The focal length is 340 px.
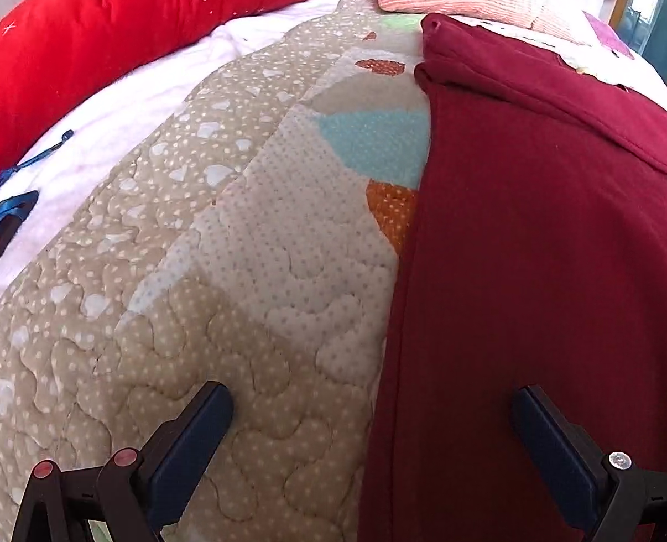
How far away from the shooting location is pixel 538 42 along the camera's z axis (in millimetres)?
341

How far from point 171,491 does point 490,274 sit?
0.421 ft

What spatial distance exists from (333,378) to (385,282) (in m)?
0.041

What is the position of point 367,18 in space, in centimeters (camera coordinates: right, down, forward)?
(3.3, -33.3, 35.8)

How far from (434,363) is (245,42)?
1.318ft

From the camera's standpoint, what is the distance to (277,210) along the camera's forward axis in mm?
153

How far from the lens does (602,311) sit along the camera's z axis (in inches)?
4.31

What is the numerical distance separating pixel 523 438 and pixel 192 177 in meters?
0.191

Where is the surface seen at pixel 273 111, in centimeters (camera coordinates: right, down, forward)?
(-4.2, -10.5, 20.8)

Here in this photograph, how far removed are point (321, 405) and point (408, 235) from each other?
0.075 metres

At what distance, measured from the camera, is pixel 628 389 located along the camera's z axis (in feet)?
0.297

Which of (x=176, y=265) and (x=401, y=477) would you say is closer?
(x=401, y=477)

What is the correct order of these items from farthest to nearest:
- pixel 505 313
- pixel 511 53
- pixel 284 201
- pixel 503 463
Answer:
1. pixel 511 53
2. pixel 284 201
3. pixel 505 313
4. pixel 503 463

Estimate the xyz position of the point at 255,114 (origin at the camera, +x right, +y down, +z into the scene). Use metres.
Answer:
(-0.053, -0.103, 0.205)

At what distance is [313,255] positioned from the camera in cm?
13.7

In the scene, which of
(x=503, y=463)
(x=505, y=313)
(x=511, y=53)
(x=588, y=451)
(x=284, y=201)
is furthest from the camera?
(x=511, y=53)

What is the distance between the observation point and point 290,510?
0.086m

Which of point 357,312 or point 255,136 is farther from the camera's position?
point 255,136

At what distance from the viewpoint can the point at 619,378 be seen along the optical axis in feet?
0.307

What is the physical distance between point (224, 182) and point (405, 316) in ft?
0.377

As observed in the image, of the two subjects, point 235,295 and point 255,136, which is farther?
point 255,136

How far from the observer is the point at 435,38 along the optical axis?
0.227 meters

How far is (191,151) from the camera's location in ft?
0.605
